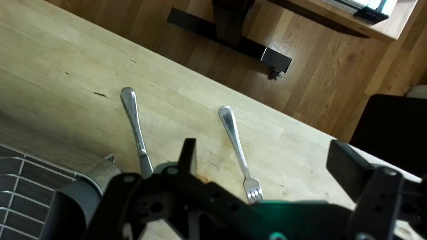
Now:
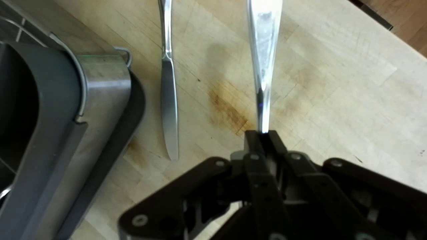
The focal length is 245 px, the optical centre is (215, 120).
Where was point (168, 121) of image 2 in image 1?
hidden
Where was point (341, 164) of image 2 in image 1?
on the gripper
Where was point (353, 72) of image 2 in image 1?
[262, 135]
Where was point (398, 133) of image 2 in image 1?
[296, 164]
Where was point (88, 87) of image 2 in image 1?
hidden
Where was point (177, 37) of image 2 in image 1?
[147, 136]
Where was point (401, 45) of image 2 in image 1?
[282, 116]
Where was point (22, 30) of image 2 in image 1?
[25, 161]
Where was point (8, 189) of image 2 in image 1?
out of view
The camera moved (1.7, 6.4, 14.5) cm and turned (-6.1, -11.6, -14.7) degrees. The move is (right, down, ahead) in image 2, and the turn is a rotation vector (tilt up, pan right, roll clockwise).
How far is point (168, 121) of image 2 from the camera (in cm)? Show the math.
In image 1: hidden, so can't triangulate
Depth ≈ 32.3 cm
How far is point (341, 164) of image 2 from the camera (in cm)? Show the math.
In image 1: it moves with the camera, so can't triangulate
Depth ≈ 11.9 cm
